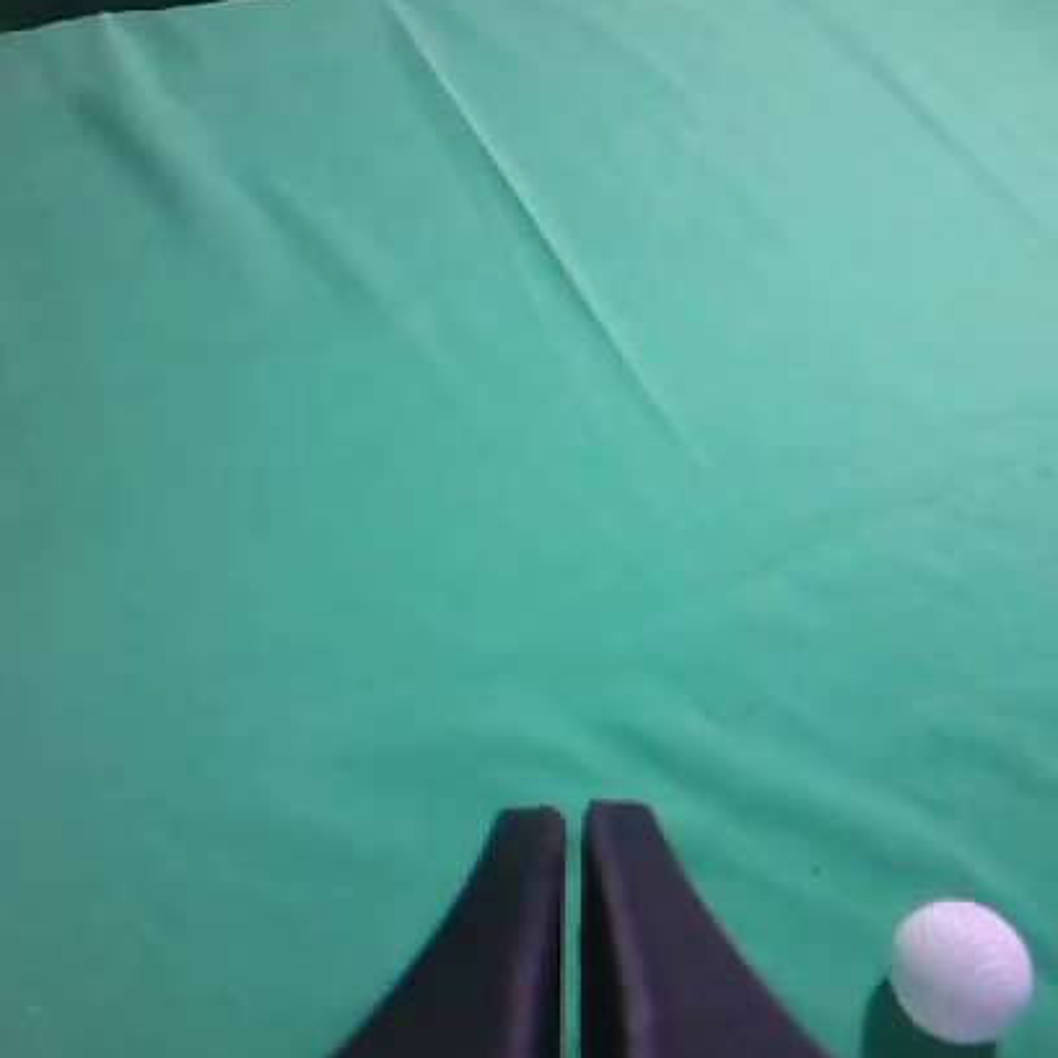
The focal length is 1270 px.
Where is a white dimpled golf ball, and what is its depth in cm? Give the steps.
Location: (960, 973)
Edge pixels: (912, 1018), (1005, 924)
Span in pixels = sqrt((1005 - 912)^2 + (1018 - 924)^2) = 132 px
Real span ≈ 3.7 cm
Distance from the camera = focal length * real span / span in pixels = 1270 * 3.7 / 132 = 35.6 cm
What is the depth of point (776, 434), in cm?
50.5
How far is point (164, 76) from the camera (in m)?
0.557
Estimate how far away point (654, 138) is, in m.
0.589
